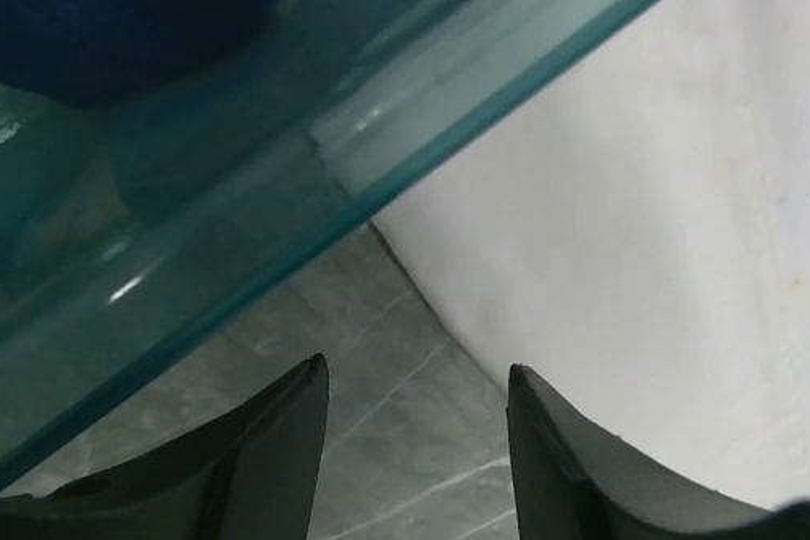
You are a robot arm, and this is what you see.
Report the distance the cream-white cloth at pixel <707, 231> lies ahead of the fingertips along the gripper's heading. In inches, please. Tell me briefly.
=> The cream-white cloth is 2.9 in ahead.
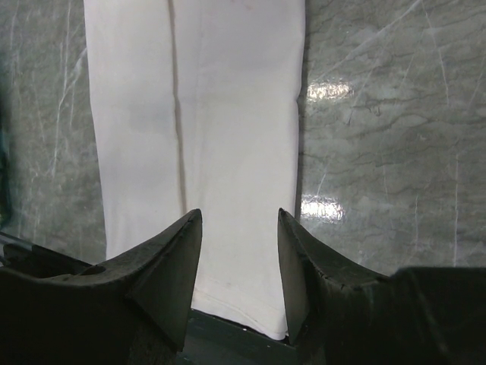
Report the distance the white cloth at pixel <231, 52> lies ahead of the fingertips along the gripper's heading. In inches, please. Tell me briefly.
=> The white cloth at pixel <231, 52> is 6.5 in ahead.
